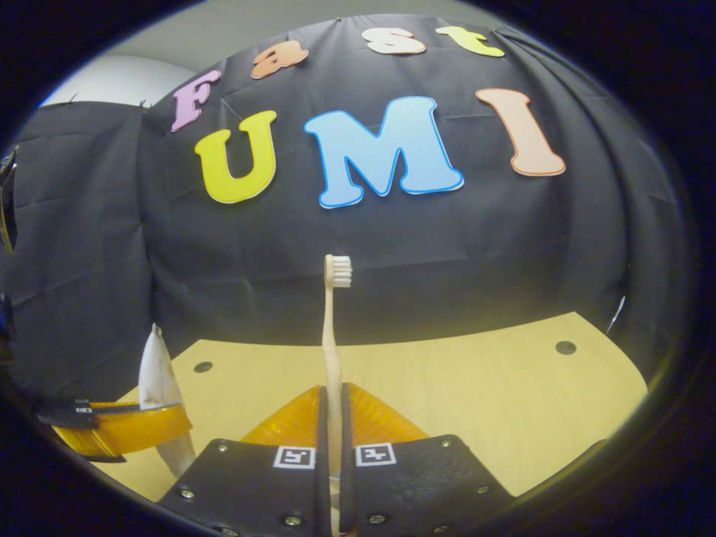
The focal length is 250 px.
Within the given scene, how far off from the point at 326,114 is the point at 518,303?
0.799 m

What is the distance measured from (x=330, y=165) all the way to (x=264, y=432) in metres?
0.653

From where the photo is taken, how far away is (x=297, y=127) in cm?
58.8

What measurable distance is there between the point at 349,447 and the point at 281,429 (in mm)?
32

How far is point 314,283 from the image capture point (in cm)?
66.3

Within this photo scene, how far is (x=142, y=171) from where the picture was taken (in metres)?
0.689

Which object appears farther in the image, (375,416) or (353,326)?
(353,326)

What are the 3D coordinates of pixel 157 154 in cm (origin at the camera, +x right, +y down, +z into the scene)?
(-85.8, -59.6, 66.0)

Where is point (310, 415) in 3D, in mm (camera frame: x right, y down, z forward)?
(-21, 82, 95)

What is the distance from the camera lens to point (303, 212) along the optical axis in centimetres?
63.3

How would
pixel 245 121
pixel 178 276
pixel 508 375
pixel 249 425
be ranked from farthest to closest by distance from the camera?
pixel 178 276, pixel 245 121, pixel 508 375, pixel 249 425

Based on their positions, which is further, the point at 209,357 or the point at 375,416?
the point at 209,357

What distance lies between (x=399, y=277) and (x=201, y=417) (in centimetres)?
57.5

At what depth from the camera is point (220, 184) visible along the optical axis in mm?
656

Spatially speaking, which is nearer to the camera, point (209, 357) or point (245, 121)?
point (209, 357)

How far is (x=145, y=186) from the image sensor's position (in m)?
0.690

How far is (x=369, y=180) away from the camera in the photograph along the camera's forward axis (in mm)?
580

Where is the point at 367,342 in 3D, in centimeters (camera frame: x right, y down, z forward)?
(3.0, 23.9, 65.8)

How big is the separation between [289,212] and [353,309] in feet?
1.166

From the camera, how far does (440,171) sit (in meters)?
0.529

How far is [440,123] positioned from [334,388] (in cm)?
67.1

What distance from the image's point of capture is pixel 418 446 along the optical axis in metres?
0.064

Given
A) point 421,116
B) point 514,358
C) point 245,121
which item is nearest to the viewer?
point 514,358
